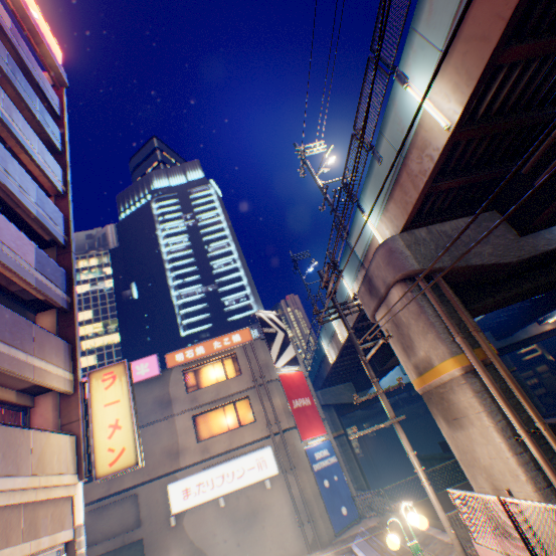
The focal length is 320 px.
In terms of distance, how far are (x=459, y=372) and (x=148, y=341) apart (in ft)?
163

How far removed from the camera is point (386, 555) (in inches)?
479

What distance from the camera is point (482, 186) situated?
10.9 meters

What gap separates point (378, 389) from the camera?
10652 millimetres

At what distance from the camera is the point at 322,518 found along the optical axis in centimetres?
1691

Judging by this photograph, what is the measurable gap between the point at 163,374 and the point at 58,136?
48.9ft

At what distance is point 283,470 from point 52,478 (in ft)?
41.4

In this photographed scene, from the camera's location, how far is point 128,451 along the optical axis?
941 centimetres

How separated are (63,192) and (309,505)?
20.2m

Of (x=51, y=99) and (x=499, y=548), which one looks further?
(x=51, y=99)

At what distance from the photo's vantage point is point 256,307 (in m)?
53.9

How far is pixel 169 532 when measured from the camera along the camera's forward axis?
1644 centimetres

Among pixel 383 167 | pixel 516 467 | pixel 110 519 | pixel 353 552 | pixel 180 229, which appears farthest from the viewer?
pixel 180 229

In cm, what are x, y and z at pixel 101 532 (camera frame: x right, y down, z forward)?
(-966, 1385, 1662)

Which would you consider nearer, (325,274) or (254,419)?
(325,274)

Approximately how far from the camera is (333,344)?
23423 millimetres

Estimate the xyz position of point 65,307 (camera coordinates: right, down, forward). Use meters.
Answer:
(-7.92, 1.09, 11.52)

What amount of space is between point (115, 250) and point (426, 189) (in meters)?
61.7

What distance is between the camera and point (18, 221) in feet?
39.3

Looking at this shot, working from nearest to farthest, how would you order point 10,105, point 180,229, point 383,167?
point 383,167 → point 10,105 → point 180,229

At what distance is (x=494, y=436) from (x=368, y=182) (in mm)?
8765

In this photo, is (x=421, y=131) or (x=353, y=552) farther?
(x=353, y=552)

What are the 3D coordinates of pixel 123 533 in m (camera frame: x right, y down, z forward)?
(-8.31, 13.65, 16.38)
